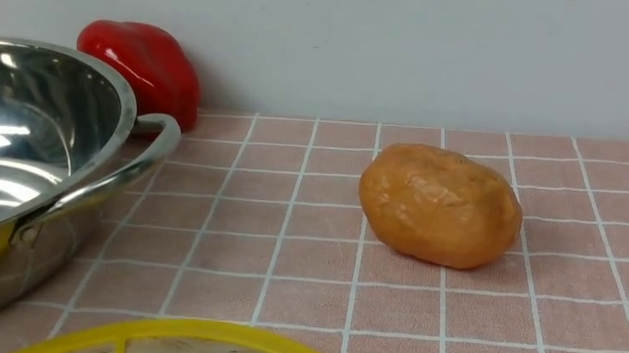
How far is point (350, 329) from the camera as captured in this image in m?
0.362

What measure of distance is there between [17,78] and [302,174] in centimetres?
18.5

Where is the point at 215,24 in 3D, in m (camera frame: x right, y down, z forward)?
(-0.072, -0.110, 0.569)

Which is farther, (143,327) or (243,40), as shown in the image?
(243,40)

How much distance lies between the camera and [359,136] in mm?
554

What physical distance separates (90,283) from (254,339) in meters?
0.110

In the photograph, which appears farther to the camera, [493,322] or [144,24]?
[144,24]

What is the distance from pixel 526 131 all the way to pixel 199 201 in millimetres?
252

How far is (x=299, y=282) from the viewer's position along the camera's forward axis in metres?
0.397

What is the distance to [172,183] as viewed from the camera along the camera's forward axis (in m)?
0.500

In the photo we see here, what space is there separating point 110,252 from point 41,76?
128 mm

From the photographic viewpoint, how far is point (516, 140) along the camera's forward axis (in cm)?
54.5

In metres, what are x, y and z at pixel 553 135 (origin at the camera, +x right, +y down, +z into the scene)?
(0.173, -0.030, 0.551)

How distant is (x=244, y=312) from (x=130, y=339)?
59 mm

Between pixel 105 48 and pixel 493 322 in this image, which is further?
pixel 105 48

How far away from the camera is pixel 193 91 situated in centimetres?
55.5

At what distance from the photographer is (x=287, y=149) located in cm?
54.1

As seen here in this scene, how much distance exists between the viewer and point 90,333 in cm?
34.8

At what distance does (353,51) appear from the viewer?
1.845ft

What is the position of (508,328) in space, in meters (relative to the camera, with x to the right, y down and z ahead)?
(0.093, 0.072, 0.359)

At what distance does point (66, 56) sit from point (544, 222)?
29.8 cm
